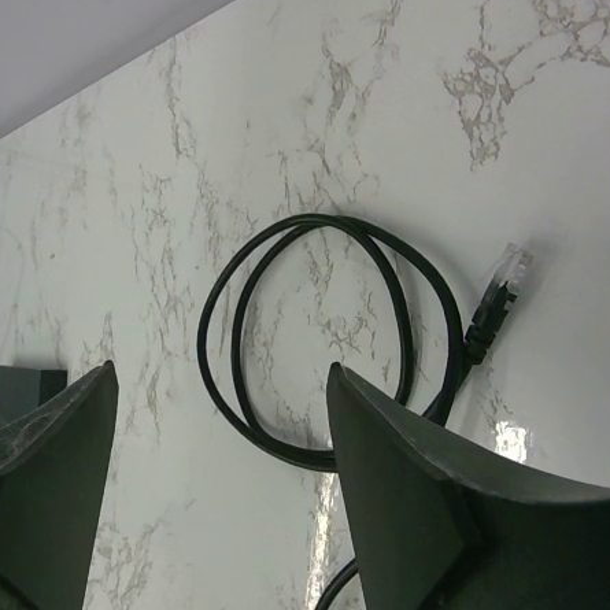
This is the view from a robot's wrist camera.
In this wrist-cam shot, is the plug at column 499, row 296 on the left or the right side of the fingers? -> right
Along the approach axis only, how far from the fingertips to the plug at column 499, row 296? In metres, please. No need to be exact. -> 0.05
